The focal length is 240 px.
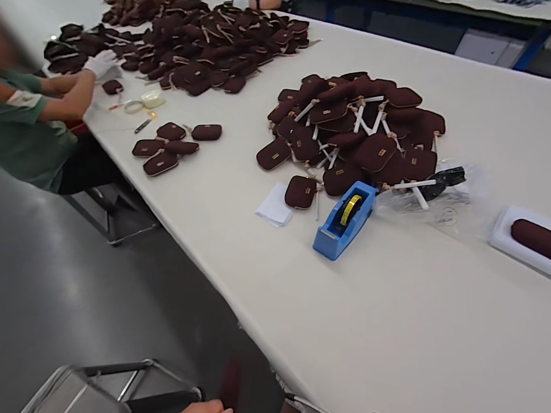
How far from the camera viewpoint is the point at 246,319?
57.3cm

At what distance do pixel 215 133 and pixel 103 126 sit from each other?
583 mm

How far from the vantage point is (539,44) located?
171.1 centimetres

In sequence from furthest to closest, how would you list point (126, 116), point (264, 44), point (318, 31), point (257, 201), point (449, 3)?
point (449, 3)
point (318, 31)
point (264, 44)
point (126, 116)
point (257, 201)

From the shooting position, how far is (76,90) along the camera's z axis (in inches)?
42.91

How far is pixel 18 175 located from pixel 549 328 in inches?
77.89

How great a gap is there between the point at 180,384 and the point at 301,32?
1993 millimetres

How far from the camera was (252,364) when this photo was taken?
3.675 ft

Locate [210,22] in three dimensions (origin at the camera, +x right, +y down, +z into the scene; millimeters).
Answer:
(-350, -990, 1274)

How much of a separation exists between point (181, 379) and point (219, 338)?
1.130 ft

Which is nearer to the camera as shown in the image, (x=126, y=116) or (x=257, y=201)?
(x=257, y=201)

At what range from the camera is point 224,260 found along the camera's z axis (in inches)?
26.25

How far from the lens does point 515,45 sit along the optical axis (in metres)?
1.804

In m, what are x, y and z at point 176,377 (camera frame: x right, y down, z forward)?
(-0.510, 0.883, 1.223)

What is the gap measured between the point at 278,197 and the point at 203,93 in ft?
2.534

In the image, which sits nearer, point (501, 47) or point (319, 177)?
point (319, 177)

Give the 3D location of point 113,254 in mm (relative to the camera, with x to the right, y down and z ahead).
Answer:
(-1164, 342, 1701)

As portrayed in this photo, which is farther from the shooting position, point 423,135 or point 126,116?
point 126,116

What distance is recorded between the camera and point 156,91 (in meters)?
1.186

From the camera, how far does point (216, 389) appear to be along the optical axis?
3.564ft

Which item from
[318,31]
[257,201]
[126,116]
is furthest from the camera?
[318,31]

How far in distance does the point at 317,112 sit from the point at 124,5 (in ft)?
7.645

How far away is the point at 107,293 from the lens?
1879 mm
